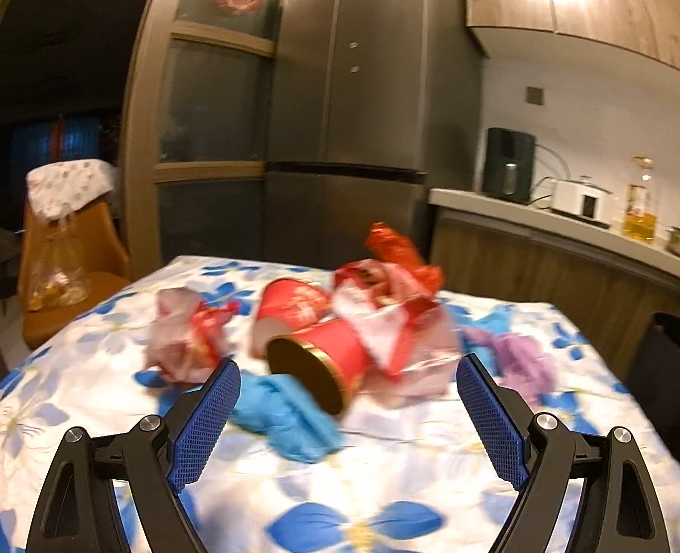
1. I need the actual distance from point (343, 32) to point (416, 379), not the on-screen one. Reply in plain English.
Estimated: 112.8 centimetres.
2. Looking at this photo, what's the depth of point (200, 341)? Reply in plain English.
About 20.3 centimetres from the camera.
3. What's the z-distance of point (353, 526) from the camera? Reply in plain English.
It's roughly 13.2 centimetres from the lens.
4. How far does point (416, 379) lie from the point of view of this shot? Reply in plain English.
I'd say 22.8 centimetres.
5. Compute the depth of point (360, 231) in camera coordinates. Reply in plain English.
I'd estimate 100.2 centimetres.
6. What is the direct line distance between point (360, 231) and point (476, 264)? Reply in plain English.
Just about 39.8 centimetres.
